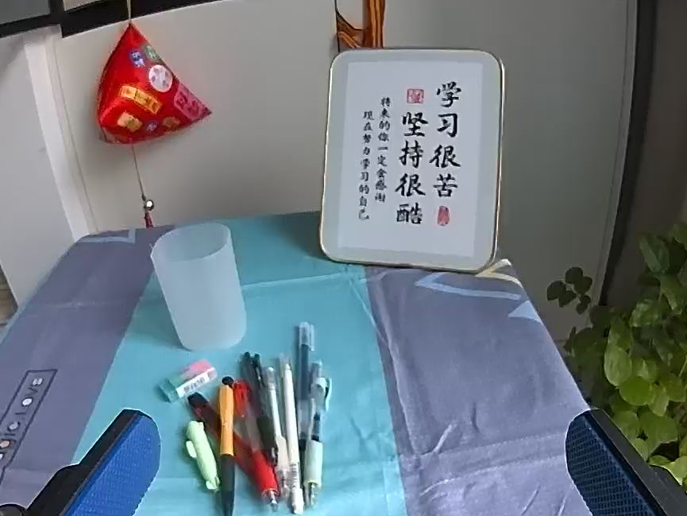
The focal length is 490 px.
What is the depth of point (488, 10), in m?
0.704
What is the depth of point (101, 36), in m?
0.685
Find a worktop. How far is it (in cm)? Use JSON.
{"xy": [496, 444], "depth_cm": 31.6}
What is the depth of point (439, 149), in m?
0.497
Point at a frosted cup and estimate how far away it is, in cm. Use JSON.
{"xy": [200, 285], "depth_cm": 38.8}
